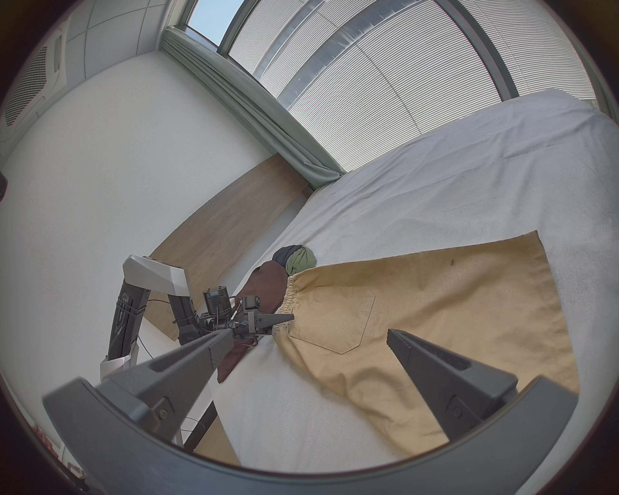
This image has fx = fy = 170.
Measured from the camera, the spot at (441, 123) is 0.717 metres away.
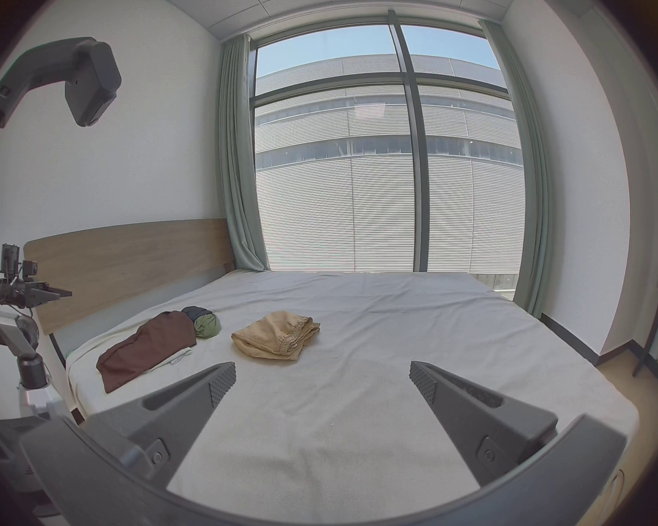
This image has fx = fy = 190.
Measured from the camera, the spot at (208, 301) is 0.914 metres away.
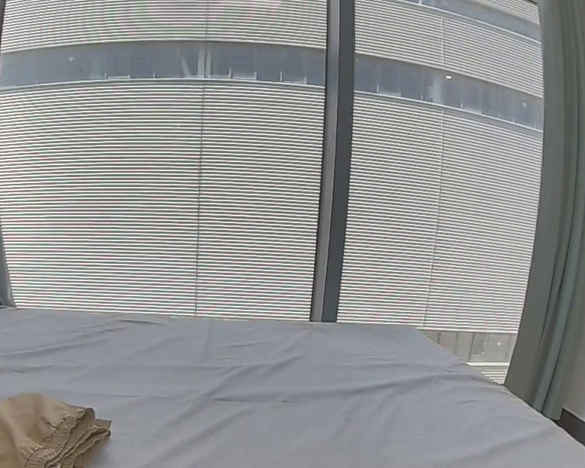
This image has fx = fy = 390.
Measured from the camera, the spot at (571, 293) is 1.516 metres away.
